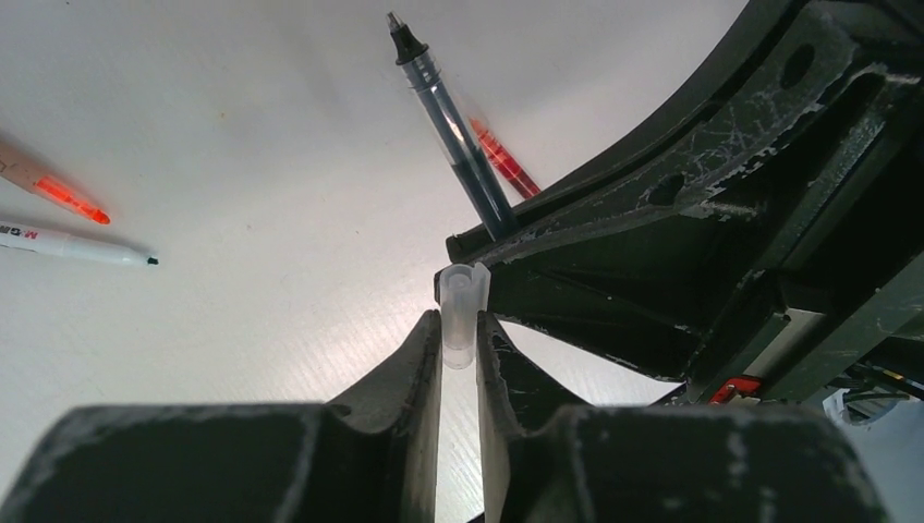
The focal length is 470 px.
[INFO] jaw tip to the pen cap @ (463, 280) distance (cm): 1.5
